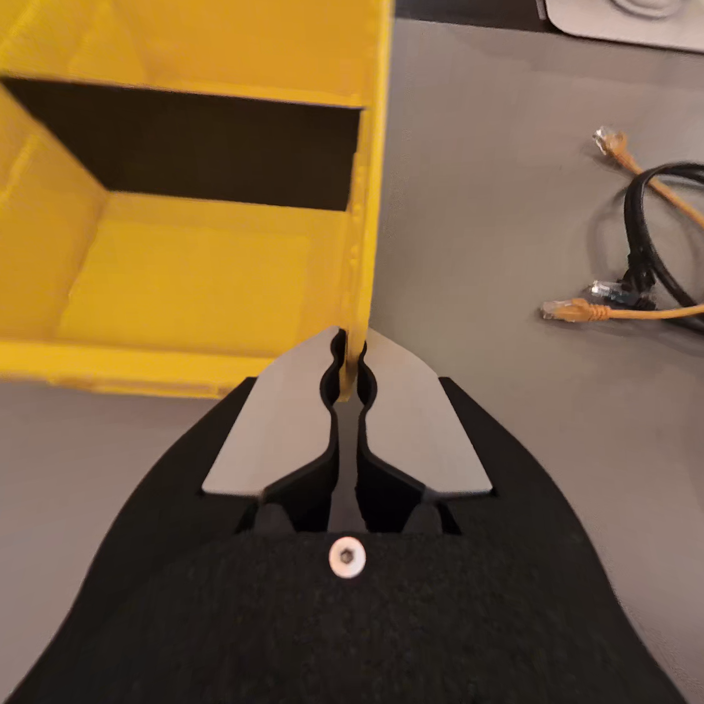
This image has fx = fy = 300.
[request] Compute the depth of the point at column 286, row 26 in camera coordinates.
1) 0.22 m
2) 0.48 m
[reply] 1
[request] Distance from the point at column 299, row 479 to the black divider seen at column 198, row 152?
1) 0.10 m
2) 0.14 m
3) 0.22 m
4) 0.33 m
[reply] 3
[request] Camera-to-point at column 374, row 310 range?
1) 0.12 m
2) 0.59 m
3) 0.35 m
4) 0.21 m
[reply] 4
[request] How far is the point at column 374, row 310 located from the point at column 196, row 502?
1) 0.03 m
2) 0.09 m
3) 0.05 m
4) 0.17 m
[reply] 4
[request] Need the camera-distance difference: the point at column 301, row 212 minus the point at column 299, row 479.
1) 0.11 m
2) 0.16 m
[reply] 2
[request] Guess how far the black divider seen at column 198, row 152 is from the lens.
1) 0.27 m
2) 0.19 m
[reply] 2
